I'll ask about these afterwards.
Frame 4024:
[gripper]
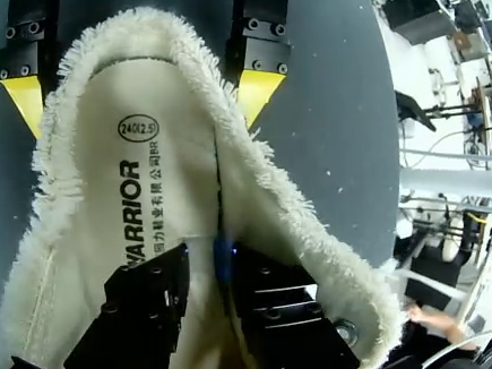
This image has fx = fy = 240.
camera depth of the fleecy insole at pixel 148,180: 4 inches
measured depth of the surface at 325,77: 6 inches
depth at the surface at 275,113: 6 inches
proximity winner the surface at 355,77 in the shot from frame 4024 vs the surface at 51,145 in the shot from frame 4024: The surface at 51,145 in the shot from frame 4024
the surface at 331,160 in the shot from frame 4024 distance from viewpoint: 7 inches
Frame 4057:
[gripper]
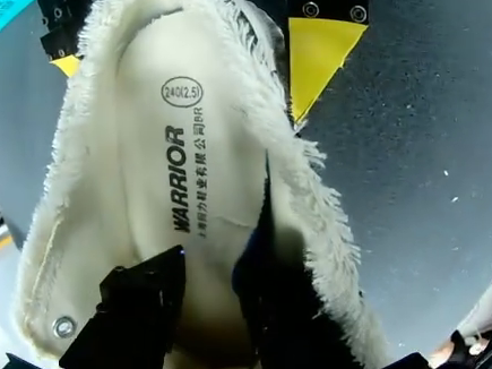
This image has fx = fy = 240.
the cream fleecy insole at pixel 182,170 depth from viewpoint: 4 inches
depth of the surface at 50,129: 5 inches
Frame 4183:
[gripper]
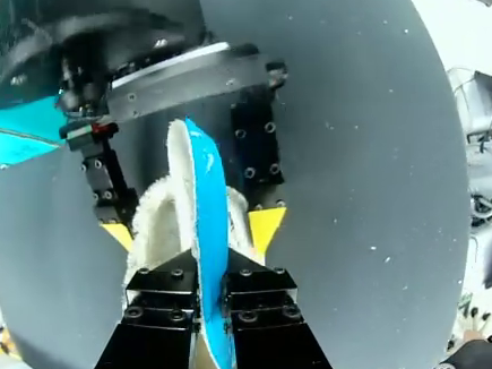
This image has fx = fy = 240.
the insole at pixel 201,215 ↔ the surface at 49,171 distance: 8 inches
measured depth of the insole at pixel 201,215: 4 inches
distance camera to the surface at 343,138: 6 inches
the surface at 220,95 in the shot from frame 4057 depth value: 3 inches
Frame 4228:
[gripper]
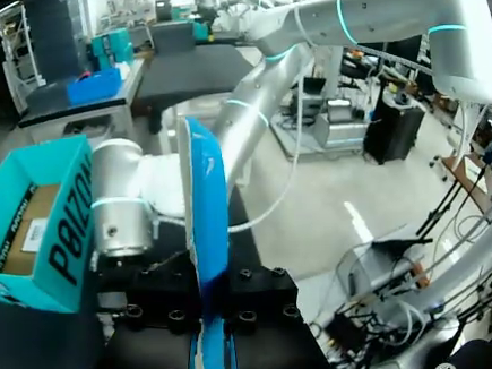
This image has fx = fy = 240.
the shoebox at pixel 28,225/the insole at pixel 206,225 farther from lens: The shoebox
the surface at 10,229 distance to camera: 15 inches
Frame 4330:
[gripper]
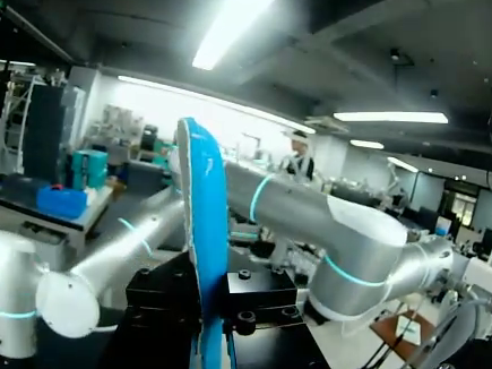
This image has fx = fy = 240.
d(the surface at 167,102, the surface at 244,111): 67 inches
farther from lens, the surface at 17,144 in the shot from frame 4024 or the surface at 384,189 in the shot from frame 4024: The surface at 384,189 in the shot from frame 4024
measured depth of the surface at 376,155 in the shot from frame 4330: 225 inches
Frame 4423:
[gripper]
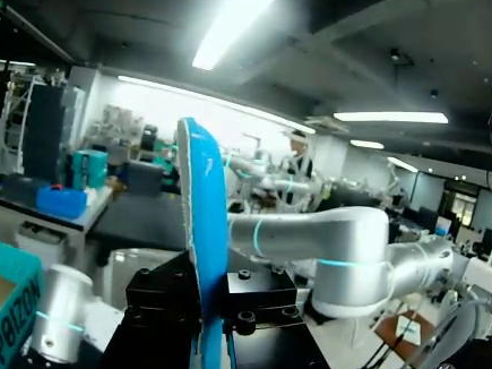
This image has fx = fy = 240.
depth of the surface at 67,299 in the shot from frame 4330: 9 inches
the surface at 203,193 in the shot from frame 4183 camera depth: 4 inches
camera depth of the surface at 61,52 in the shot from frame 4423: 122 inches
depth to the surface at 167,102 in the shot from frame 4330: 184 inches
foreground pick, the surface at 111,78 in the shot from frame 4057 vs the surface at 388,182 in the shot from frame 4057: The surface at 111,78 in the shot from frame 4057
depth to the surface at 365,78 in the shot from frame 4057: 3 inches
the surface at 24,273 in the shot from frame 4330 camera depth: 8 inches
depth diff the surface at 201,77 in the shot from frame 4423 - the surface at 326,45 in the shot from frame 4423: 83 inches
